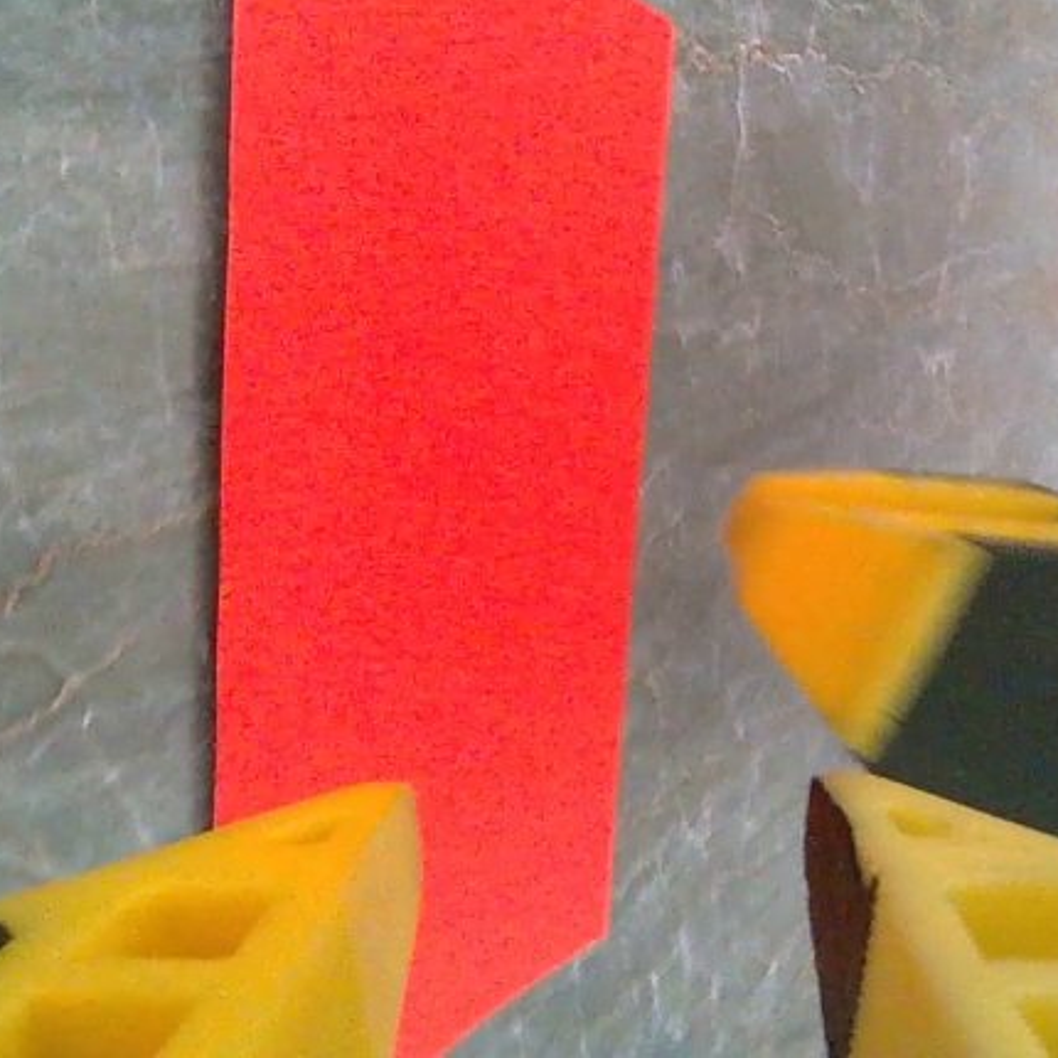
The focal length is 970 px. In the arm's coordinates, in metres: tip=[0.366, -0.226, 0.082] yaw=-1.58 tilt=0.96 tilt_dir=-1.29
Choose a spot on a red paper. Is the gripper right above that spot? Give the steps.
Red paper: at (451, 121)
Going straight down, the gripper lands at: (223, 665)
Offset right in the picture ≈ 0.045 m
Offset up in the picture ≈ 0.075 m
Picture right, in the arm's axes = (cos(yaw), sin(yaw)) = (cos(-1.58), sin(-1.58)) = (-0.009, -1.000)
Picture up, in the arm's axes = (-sin(yaw), cos(yaw)) = (1.000, -0.009)
Move = offset right × picture right + offset up × picture up = 0.045 × (-0.009, -1.000) + 0.075 × (1.000, -0.009) = (0.075, -0.046) m
Target = tip + move = (0.366, -0.226) + (0.075, -0.046) = (0.441, -0.272) m
Distance to move = √(0.075² + (-0.046)²) = 0.088 m
Lined up (within 0.02 m)? 0.088 ≥ 0.02, so no
